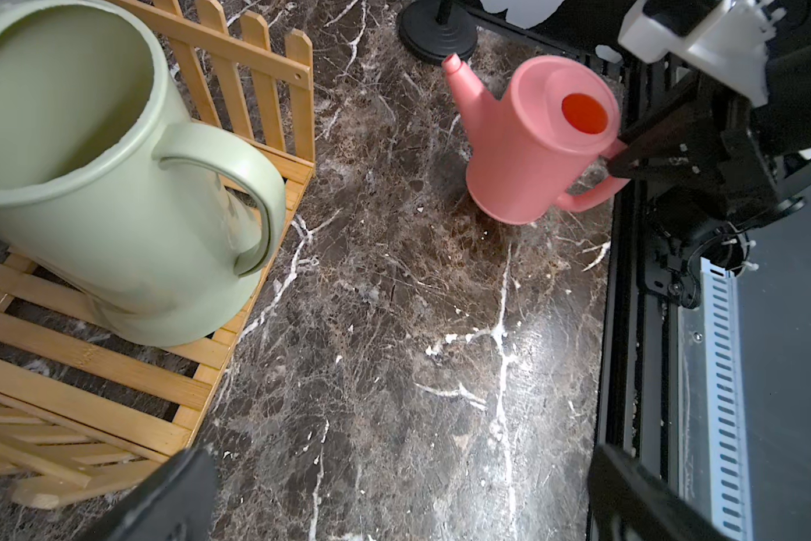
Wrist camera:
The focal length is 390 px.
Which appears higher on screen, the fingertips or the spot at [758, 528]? In the image, the fingertips appear higher than the spot at [758, 528].
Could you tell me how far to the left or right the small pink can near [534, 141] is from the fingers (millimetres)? For the fingers to line up with the small pink can near [534, 141], the hand should shift 103 millimetres to the right.
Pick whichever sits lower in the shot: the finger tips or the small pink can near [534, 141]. The finger tips are lower in the shot.
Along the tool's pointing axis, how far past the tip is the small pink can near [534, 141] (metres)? The gripper's remaining advance to be level with the small pink can near [534, 141] is 0.235 metres.
